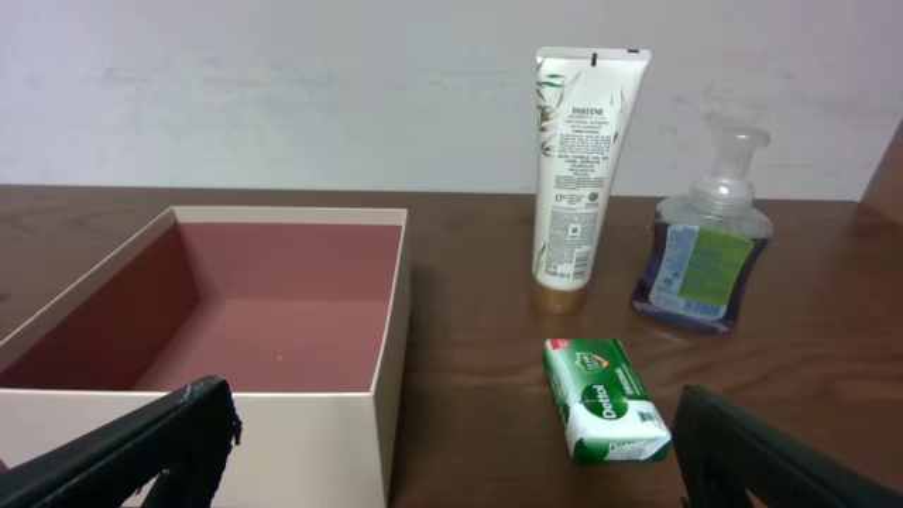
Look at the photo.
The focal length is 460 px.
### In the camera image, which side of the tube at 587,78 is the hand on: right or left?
left

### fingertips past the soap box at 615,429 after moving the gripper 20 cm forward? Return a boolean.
true

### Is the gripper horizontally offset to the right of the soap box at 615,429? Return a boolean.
false

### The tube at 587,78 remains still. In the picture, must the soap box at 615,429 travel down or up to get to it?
up

